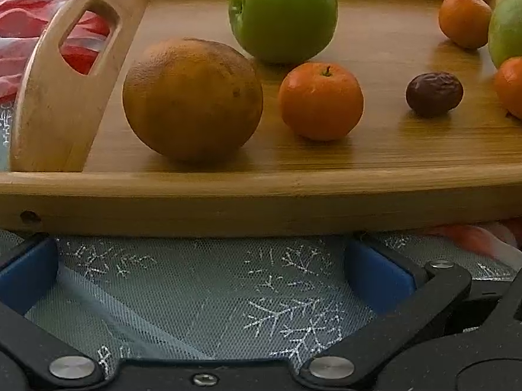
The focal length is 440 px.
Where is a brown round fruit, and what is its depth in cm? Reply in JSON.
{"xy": [192, 97], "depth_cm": 14.5}
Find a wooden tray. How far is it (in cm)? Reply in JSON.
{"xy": [60, 108], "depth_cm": 18.3}
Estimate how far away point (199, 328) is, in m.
0.119
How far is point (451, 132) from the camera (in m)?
0.183
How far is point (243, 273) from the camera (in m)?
0.136
